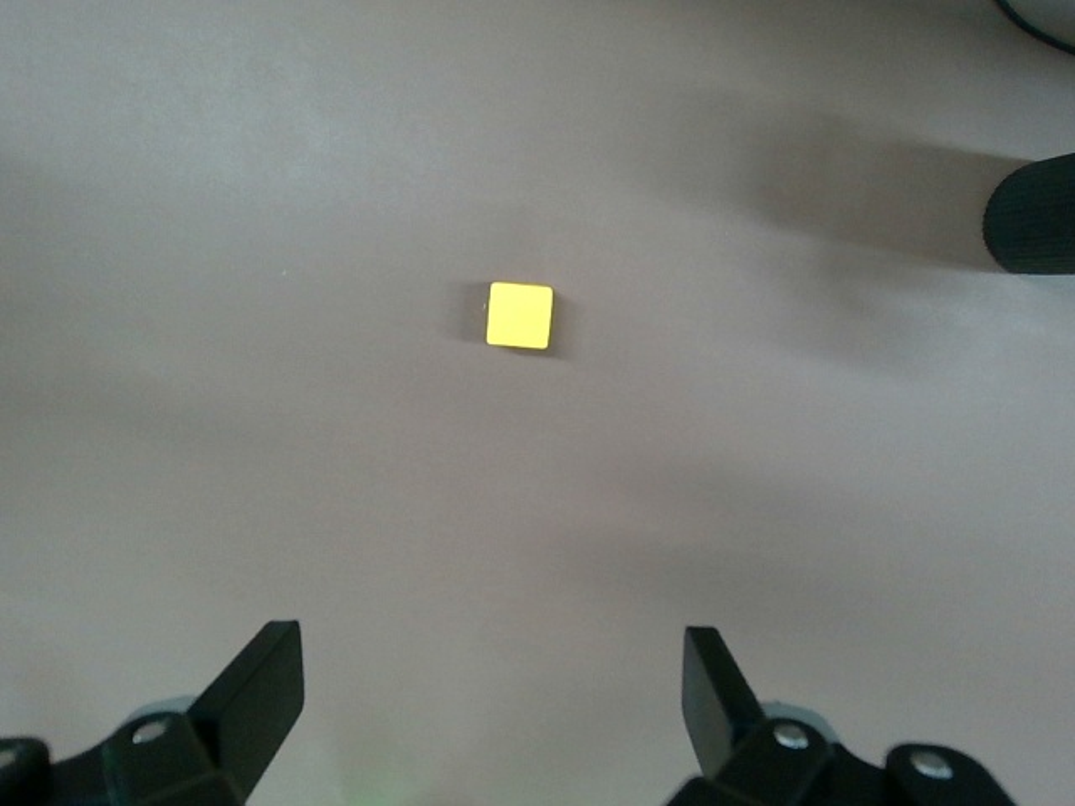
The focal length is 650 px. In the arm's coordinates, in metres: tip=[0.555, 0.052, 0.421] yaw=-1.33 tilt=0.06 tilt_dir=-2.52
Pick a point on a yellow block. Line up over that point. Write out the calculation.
Yellow block: pixel (521, 309)
Going straight down, the gripper lands at: (514, 391)
Offset right in the image ~ 0.008 m
Offset up in the image ~ 0.073 m
Image right, in the arm's axes = (cos(yaw), sin(yaw)) = (cos(-1.33), sin(-1.33)) = (0.238, -0.971)
Image up, in the arm's axes = (-sin(yaw), cos(yaw)) = (0.971, 0.238)
Move = offset right * image right + offset up * image up = 0.008 * (0.238, -0.971) + 0.073 * (0.971, 0.238) = (0.073, 0.010) m
New position = tip + move = (0.555, 0.052) + (0.073, 0.010) = (0.628, 0.062) m
Length of the move = sqrt(0.073**2 + 0.010**2) = 0.074 m
Lined up already (within 0.02 m)? 0.074 >= 0.02, so no
